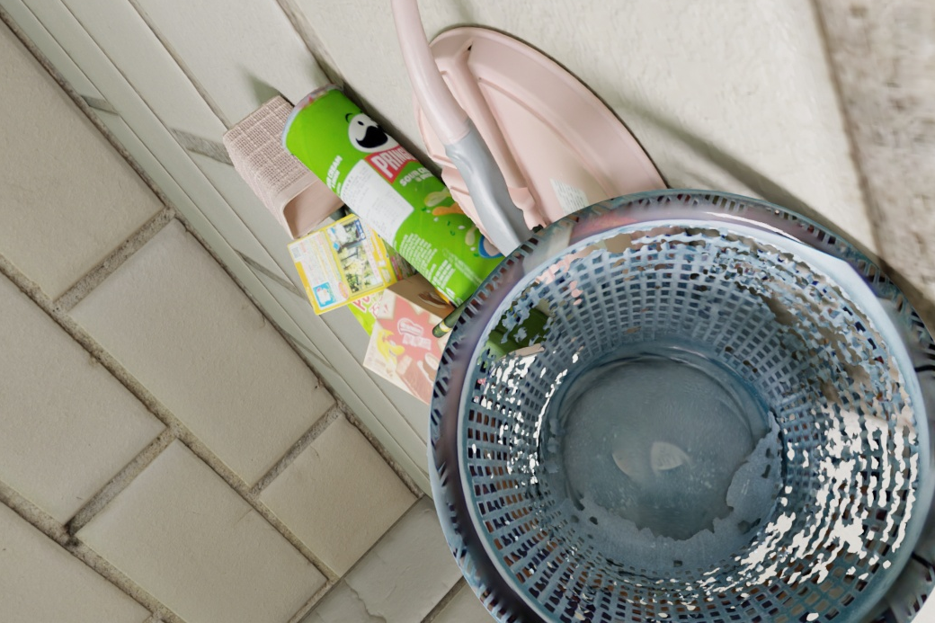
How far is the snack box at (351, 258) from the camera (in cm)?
89.0
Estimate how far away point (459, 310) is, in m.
0.759
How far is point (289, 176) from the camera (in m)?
0.823
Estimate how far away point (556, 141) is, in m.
0.521
